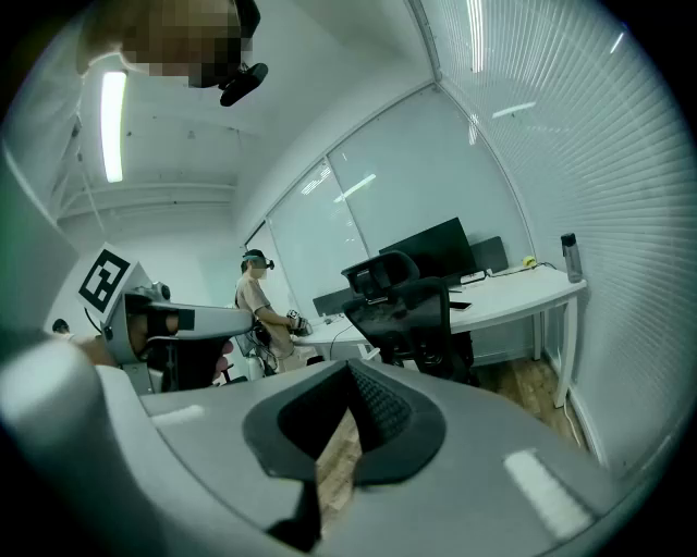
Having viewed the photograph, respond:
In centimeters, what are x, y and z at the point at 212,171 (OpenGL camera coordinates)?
(-231.0, 185.6, -204.6)

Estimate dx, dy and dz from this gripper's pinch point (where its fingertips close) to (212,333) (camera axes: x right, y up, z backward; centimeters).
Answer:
(-11.3, 0.5, -1.2)

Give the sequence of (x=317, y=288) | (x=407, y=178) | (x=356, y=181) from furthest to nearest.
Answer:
1. (x=317, y=288)
2. (x=356, y=181)
3. (x=407, y=178)

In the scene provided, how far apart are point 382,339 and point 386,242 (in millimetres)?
847

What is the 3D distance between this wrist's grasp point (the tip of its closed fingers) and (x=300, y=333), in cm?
146.2

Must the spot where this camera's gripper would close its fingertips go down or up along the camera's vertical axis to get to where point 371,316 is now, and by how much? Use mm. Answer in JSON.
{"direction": "down", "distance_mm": 124}

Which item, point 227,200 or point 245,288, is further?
point 227,200

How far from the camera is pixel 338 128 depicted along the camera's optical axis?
1362mm

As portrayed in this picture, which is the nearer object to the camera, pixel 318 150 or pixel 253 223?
pixel 318 150

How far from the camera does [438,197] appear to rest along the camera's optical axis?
3.502ft

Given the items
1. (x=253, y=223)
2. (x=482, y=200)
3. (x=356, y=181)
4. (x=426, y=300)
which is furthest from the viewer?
(x=253, y=223)

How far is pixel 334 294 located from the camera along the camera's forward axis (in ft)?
5.936

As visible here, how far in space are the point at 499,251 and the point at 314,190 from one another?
1807 millimetres

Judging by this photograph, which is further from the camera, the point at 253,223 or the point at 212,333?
the point at 253,223

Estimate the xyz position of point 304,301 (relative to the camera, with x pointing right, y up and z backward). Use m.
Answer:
(-0.586, -0.304, -2.173)

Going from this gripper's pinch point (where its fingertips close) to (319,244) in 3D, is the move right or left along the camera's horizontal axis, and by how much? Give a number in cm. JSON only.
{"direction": "left", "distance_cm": 30.7}

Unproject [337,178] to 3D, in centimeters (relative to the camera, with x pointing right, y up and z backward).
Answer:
(-10.8, 101.0, -150.2)

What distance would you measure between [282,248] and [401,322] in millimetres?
1972

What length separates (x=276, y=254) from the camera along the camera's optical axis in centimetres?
232.4

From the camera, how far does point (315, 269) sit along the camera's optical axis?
192.4 cm

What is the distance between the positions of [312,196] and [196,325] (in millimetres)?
1901

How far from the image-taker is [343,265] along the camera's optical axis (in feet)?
5.523

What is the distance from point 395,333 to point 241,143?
3213mm

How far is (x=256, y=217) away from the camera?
2.416 m

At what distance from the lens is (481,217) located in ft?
3.055

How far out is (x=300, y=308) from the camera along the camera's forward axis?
2262mm

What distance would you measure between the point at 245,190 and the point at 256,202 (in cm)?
52.7
